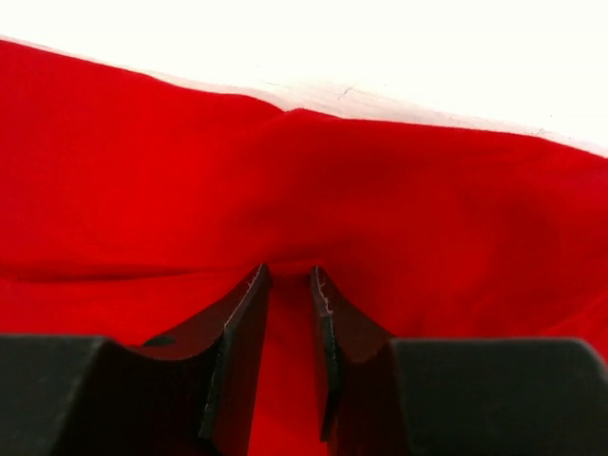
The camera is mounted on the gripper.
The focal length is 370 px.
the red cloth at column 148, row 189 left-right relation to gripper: Left.
